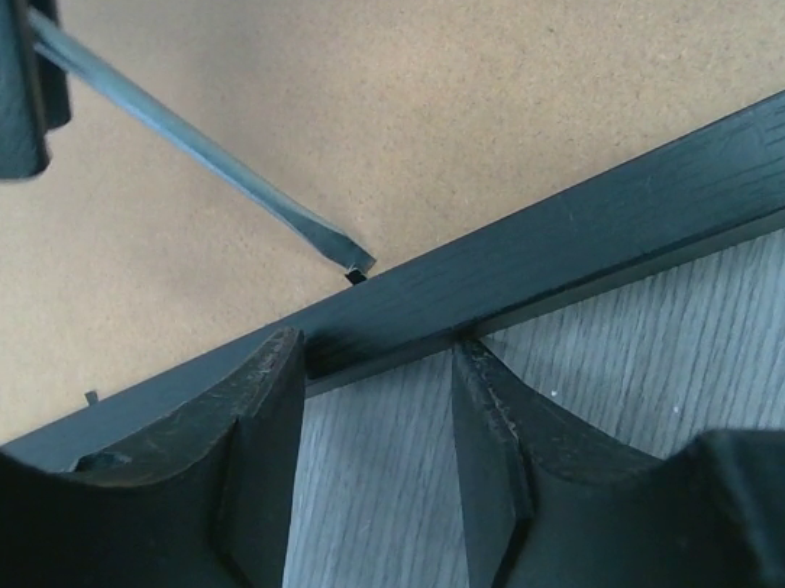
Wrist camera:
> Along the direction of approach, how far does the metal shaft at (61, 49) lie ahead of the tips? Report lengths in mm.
15 mm.
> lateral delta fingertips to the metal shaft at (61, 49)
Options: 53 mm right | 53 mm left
53 mm left
